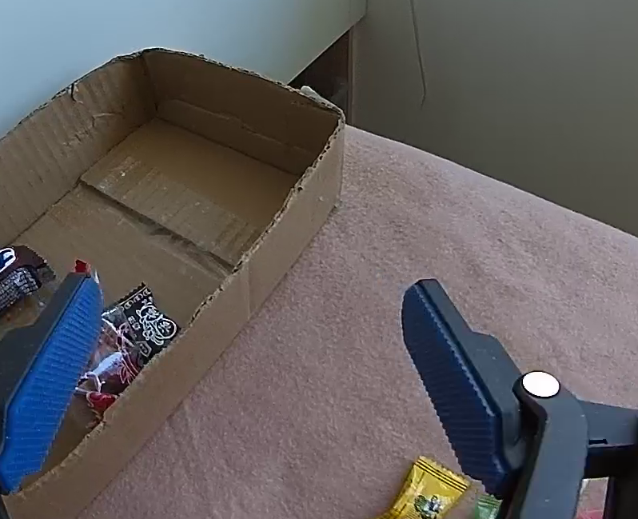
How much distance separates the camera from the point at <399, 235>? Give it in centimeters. It's 28.1 centimeters away.
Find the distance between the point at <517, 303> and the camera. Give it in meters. Depth: 0.253 meters.
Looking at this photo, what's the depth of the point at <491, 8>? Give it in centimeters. 55.0 centimeters, roughly.
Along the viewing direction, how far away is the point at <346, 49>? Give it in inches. It's roughly 28.6 inches from the lens.
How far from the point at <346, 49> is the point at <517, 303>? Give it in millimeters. ~595 millimeters
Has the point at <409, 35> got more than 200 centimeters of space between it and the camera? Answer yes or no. no
